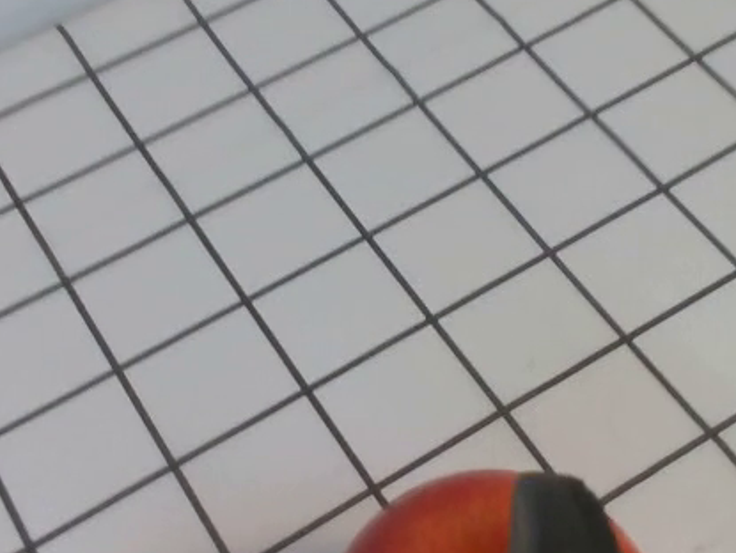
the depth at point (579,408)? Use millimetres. 333
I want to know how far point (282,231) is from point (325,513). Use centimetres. 10.4
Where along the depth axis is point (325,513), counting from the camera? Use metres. 0.321
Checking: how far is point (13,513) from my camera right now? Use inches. 12.5
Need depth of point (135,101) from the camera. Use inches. 16.2
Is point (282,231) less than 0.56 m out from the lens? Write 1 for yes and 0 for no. 1
